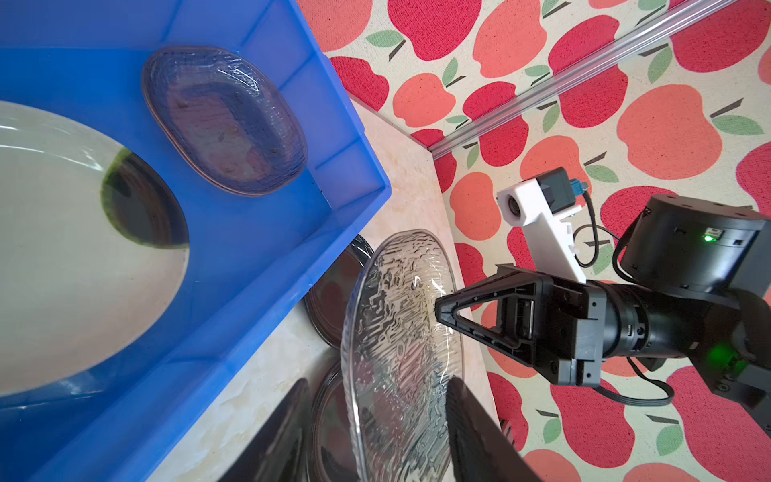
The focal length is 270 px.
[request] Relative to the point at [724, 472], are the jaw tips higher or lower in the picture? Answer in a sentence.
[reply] The jaw tips are higher in the picture.
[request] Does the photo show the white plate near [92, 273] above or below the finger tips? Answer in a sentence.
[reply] In the photo, the white plate near [92, 273] is above the finger tips.
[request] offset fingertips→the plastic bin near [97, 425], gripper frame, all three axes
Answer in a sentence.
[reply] Along the gripper's own axes, the plastic bin near [97, 425] is offset from the fingertips by 6.3 in left, 2.9 in down and 1.3 in forward.
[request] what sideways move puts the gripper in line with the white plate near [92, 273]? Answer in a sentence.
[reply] To be in line with the white plate near [92, 273], the fingertips should slide 7.3 in left.
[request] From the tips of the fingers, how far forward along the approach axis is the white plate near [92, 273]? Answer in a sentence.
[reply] Only counting the approach direction, the white plate near [92, 273] is forward of the fingertip plane by 3.4 in.
